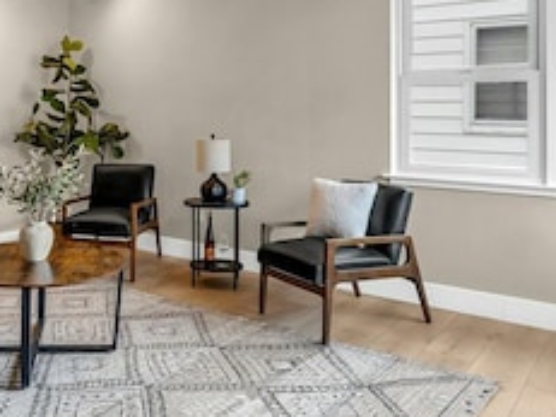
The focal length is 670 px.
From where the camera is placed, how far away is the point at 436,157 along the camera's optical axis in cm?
455

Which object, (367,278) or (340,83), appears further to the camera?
(340,83)

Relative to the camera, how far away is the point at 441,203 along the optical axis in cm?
442

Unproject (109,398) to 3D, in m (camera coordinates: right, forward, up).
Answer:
(-0.75, 2.91, -0.80)

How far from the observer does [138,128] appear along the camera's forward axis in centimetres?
552

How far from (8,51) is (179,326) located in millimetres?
2972

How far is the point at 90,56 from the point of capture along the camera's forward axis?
5.69 metres

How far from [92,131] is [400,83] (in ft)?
8.52

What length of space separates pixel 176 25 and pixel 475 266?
2.78m

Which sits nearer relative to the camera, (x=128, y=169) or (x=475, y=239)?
(x=475, y=239)

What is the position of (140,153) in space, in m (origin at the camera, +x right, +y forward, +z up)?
(-1.19, 5.55, 0.48)

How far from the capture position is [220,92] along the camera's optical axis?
5108 millimetres

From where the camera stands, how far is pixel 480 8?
4.27 m

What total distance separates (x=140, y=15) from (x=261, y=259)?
101 inches

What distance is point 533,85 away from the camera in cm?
417

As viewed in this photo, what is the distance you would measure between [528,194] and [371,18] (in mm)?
1420

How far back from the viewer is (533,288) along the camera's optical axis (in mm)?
4230

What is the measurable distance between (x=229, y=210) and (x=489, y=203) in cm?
185

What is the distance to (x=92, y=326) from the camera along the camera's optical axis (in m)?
3.75

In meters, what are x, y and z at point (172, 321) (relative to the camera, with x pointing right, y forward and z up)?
(-0.64, 3.92, -0.63)
